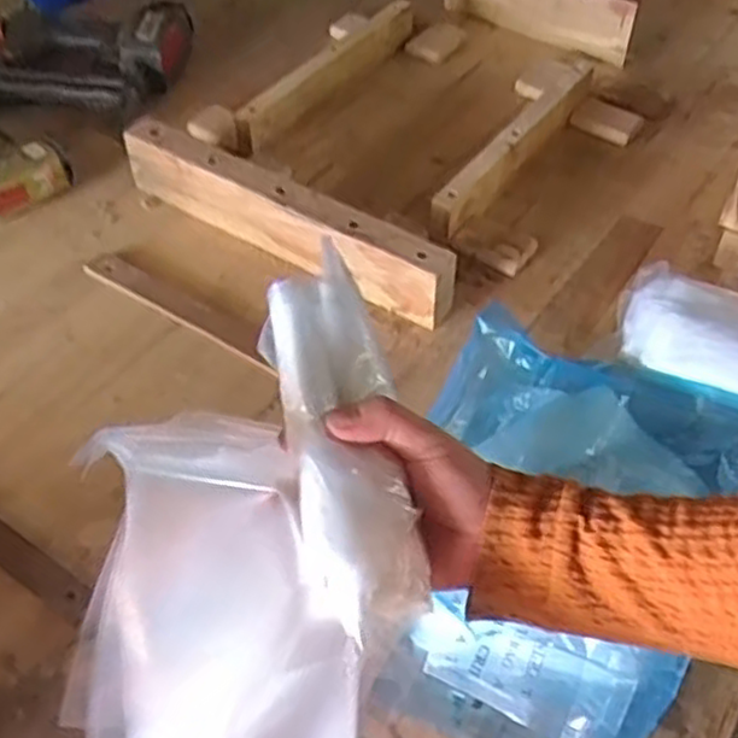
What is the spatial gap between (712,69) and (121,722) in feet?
3.37

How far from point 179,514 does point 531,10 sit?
85.9 cm

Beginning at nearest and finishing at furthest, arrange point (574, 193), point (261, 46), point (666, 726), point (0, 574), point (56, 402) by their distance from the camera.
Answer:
point (666, 726), point (0, 574), point (56, 402), point (574, 193), point (261, 46)

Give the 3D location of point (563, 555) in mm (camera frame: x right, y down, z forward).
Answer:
(92, 88, 393)

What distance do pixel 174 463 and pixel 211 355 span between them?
1.106 feet

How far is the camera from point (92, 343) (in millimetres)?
718

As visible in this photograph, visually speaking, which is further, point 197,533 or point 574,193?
point 574,193

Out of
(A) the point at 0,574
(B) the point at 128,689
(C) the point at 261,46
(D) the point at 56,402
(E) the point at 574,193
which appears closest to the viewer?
(B) the point at 128,689

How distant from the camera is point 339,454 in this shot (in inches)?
15.30

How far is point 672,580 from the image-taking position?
1.237 ft

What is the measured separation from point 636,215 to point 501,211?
130 millimetres

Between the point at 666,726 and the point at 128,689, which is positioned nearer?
the point at 128,689

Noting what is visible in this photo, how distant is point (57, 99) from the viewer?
0.91m

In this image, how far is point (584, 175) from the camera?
862 mm

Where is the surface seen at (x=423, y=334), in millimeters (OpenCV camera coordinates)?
(47, -29, 723)

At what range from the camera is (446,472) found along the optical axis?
39.8 cm

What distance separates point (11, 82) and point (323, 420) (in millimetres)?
709

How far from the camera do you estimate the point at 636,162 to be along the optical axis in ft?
2.85

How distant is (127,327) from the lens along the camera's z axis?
2.384 ft

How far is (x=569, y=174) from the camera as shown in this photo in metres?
0.86

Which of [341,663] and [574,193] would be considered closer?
[341,663]

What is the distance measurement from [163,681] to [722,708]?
346 mm

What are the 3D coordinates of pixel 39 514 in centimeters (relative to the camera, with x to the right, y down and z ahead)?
(-23.3, 10.3, 61.0)
